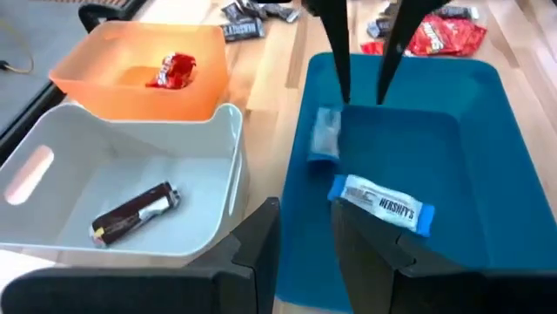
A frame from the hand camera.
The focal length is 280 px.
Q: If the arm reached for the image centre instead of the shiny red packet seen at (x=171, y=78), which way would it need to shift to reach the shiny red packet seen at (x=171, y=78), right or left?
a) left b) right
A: a
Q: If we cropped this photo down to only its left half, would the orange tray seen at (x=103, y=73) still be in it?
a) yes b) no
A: a
